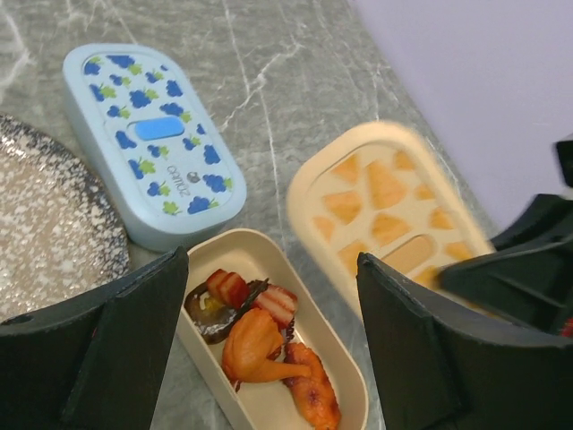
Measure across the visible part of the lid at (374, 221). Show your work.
True size ~ 9.9 cm
Opposite edges: (316, 261), (443, 175)
Size in the image = sqrt((443 - 316)**2 + (261 - 175)**2) = 153 px
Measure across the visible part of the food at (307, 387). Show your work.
True size ~ 3.2 cm
Opposite edges: (293, 394), (328, 379)
Size in the image = sqrt((328 - 293)**2 + (394 - 379)**2) = 38 px
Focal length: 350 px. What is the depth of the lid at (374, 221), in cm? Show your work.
Distance = focal length * true size / size in the image = 350 * 9.9 / 153 = 22.6 cm
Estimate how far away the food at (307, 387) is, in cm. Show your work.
Distance = focal length * true size / size in the image = 350 * 3.2 / 38 = 29.5 cm
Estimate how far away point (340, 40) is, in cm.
65.6
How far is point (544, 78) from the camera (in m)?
0.574
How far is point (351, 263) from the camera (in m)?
0.232
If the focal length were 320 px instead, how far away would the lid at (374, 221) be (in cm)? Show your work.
Distance = focal length * true size / size in the image = 320 * 9.9 / 153 = 20.7 cm
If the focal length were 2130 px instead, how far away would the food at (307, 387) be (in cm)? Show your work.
Distance = focal length * true size / size in the image = 2130 * 3.2 / 38 = 179.4 cm
